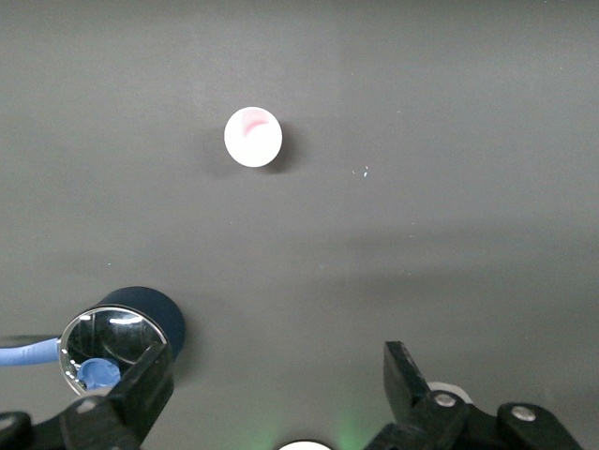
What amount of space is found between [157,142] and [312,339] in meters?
0.415

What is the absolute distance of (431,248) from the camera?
1.947 feet

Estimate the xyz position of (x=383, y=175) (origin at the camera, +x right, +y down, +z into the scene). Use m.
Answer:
(0.132, -0.077, 0.567)

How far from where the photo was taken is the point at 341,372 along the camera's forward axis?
0.649 meters

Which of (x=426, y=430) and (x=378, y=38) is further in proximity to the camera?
(x=378, y=38)

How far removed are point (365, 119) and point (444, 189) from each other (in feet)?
0.551

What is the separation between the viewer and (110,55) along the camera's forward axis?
53.3 cm

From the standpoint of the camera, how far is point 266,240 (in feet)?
1.951

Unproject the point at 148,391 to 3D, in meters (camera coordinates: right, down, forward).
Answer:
(-0.054, 0.059, 0.128)

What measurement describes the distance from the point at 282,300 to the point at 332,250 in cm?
12.1

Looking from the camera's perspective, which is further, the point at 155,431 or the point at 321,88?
the point at 155,431

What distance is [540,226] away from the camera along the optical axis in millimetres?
581

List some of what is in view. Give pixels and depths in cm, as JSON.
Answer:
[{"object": "dark blue pot", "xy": [166, 313], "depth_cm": 59.8}]

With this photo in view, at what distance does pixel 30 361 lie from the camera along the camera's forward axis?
57.8cm

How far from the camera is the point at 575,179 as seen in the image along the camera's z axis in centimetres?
56.3

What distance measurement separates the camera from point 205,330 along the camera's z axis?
2.081 ft

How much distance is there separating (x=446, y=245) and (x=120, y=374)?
0.546 m

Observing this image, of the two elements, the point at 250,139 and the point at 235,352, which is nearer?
the point at 250,139
